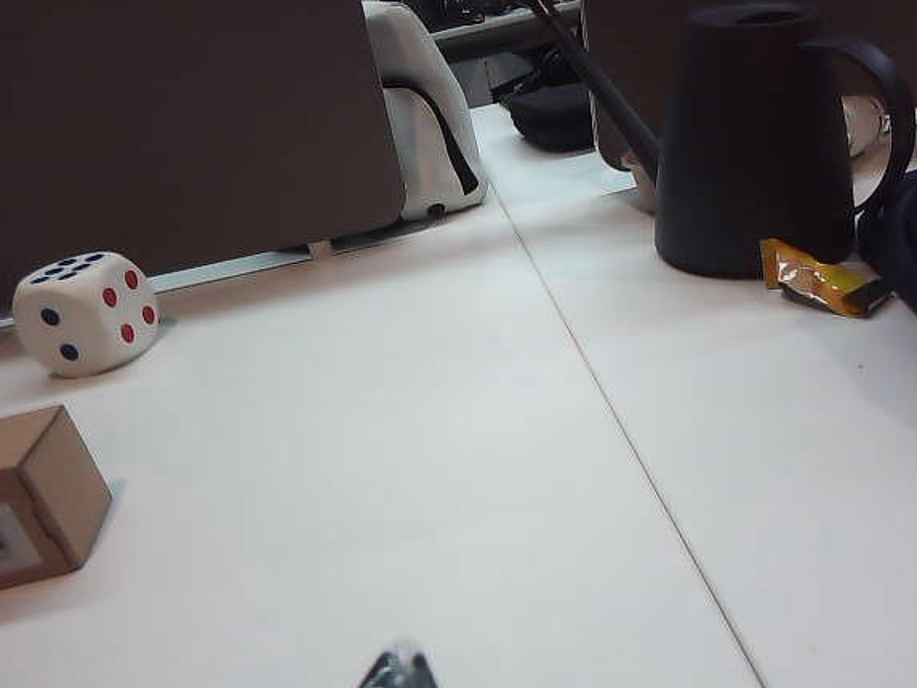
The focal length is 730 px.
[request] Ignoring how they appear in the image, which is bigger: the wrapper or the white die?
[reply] The white die.
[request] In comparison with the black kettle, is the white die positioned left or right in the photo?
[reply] Left.
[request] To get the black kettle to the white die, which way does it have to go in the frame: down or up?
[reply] Down.
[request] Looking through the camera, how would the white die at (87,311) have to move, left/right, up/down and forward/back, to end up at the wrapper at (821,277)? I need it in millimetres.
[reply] Right: 526 millimetres, up: 13 millimetres and back: 102 millimetres.
